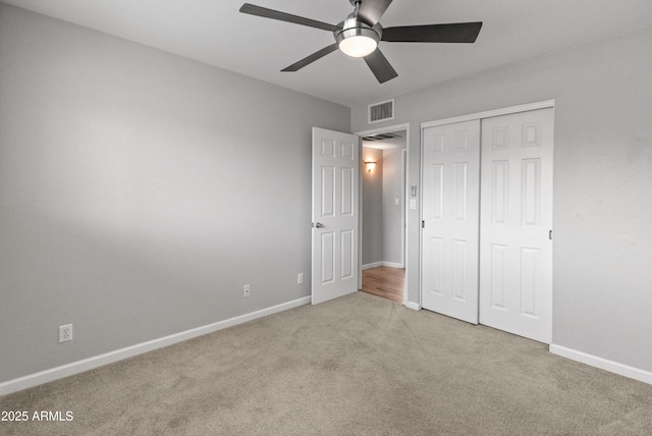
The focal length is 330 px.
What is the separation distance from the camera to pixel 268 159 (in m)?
3.62

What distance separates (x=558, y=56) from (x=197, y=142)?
3.22 meters

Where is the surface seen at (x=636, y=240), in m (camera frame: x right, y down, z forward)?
(2.27, 0.17, 2.42)

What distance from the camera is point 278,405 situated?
207 cm

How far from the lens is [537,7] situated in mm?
2139

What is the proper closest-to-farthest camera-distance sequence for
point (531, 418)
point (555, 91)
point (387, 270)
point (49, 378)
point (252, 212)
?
point (531, 418), point (49, 378), point (555, 91), point (252, 212), point (387, 270)

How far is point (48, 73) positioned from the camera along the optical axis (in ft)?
7.57

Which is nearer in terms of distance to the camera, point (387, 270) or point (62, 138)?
point (62, 138)

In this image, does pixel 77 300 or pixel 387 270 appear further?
pixel 387 270

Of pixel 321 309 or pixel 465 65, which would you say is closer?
pixel 465 65

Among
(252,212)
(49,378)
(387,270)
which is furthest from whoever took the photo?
(387,270)

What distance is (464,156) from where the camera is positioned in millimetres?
3438

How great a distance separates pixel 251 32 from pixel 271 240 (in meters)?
2.05

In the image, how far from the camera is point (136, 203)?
8.89 feet

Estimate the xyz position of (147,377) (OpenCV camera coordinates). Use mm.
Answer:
(-1301, 1160, 2400)

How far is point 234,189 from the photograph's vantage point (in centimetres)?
334

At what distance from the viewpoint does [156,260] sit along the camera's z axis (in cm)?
284

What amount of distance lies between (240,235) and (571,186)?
3.00m

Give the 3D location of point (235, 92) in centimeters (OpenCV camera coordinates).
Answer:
(-91, -127, 332)

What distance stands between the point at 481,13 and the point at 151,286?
3252 millimetres

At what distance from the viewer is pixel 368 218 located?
6191 mm

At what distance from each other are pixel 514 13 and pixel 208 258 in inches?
123

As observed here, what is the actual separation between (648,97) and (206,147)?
11.6ft
